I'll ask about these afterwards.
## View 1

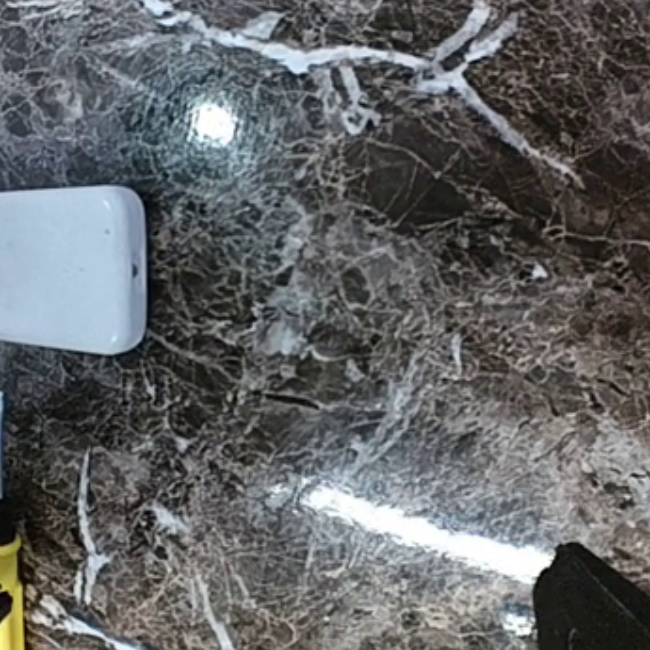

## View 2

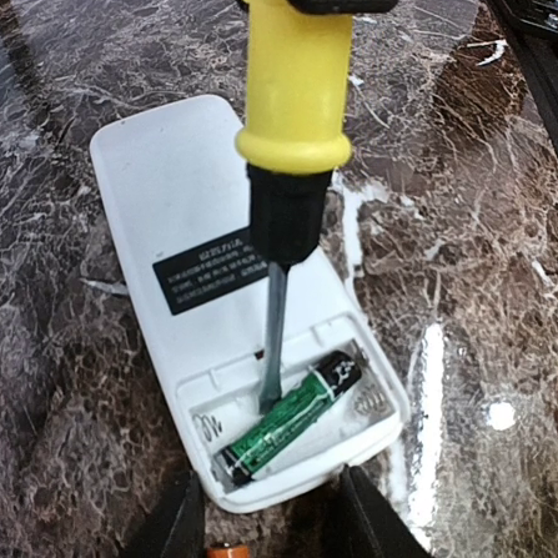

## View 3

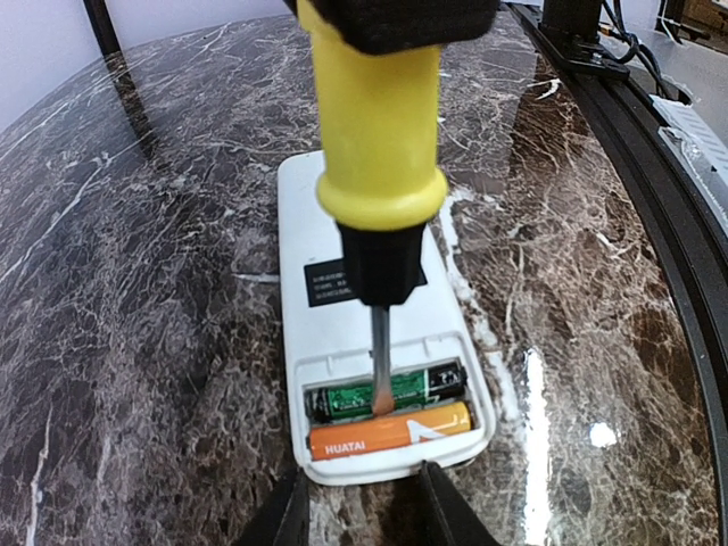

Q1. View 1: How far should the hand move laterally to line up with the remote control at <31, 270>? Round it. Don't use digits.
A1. eight centimetres left

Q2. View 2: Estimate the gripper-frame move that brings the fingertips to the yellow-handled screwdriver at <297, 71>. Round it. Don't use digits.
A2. zero centimetres right, then nine centimetres up, then zero centimetres back

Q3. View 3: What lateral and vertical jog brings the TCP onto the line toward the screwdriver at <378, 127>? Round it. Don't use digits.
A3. zero centimetres right, then nine centimetres up

